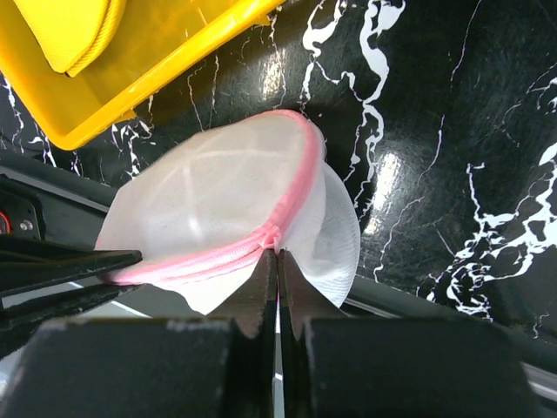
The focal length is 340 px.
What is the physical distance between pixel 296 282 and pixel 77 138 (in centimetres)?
25.1

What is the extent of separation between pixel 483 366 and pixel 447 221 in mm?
252

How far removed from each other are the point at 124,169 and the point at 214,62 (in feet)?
0.502

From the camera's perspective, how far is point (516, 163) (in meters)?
0.227

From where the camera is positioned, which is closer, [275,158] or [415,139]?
[275,158]

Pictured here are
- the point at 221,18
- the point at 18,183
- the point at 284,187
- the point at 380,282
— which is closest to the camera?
the point at 284,187

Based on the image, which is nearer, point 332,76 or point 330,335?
point 330,335

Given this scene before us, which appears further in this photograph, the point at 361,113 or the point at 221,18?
the point at 361,113

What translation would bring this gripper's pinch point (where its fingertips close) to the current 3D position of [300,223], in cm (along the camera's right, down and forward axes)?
(1.0, -1.4, 1.0)

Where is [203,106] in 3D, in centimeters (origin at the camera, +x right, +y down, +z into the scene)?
(-6.7, -9.0, 29.0)

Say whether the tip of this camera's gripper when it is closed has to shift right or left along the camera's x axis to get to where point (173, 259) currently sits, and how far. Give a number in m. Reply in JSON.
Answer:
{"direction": "left", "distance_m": 0.052}

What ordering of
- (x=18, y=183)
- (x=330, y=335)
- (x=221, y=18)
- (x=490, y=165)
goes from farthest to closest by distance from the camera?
(x=18, y=183) → (x=490, y=165) → (x=221, y=18) → (x=330, y=335)

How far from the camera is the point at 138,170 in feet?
1.124

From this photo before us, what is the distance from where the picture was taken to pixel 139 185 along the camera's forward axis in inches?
8.45

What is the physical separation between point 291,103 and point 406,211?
0.403 ft

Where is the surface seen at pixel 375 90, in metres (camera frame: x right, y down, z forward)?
(0.066, -0.086, 0.239)

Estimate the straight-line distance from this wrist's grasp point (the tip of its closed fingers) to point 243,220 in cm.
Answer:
2.5

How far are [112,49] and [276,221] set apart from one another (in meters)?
0.253

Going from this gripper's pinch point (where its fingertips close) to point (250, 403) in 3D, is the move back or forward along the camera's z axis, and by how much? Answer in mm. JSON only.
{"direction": "back", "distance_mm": 93}

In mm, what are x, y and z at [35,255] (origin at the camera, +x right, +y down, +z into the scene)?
(-131, 23, 179)

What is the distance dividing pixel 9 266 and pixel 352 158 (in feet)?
0.720

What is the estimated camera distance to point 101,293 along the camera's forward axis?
16.7cm

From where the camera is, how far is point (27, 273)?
146 mm

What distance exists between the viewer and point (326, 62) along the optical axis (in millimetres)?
243

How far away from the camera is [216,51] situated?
26.7 centimetres

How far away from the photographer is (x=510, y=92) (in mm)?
213

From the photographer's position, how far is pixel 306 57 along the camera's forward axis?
24.6 centimetres
